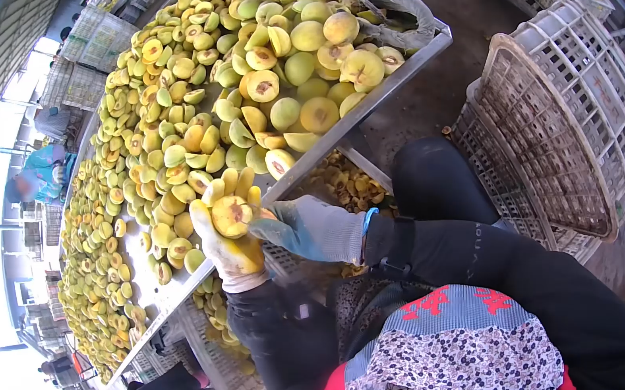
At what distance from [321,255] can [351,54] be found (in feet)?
0.914

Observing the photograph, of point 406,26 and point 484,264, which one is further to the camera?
point 406,26

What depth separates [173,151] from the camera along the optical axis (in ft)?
1.489

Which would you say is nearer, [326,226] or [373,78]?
[326,226]

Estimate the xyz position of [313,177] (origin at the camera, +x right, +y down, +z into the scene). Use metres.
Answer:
(0.003, -0.049, 0.672)

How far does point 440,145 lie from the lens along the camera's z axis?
0.279 metres

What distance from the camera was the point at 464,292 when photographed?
201 millimetres

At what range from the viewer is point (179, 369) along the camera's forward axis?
30.63 inches

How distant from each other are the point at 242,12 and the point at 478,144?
0.700m

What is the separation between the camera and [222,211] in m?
0.299

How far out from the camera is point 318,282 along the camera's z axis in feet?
2.053

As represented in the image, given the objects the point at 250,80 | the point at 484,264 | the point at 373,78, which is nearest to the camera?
the point at 484,264

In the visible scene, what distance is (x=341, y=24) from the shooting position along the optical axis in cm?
30.7

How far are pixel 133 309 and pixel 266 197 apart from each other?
62.4 cm

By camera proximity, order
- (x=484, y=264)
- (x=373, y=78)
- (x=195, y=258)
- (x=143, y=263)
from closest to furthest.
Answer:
1. (x=484, y=264)
2. (x=373, y=78)
3. (x=195, y=258)
4. (x=143, y=263)

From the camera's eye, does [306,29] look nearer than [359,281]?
Yes

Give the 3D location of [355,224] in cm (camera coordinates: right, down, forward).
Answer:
(4.9, 3.3, 27.0)

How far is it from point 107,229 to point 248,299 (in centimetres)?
75.9

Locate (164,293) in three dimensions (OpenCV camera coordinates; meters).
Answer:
(-0.408, 0.265, 0.539)

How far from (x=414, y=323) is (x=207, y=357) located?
2.620ft

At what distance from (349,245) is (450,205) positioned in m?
0.132

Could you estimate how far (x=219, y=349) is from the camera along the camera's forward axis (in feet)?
2.429

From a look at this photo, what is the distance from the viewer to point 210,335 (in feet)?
2.249
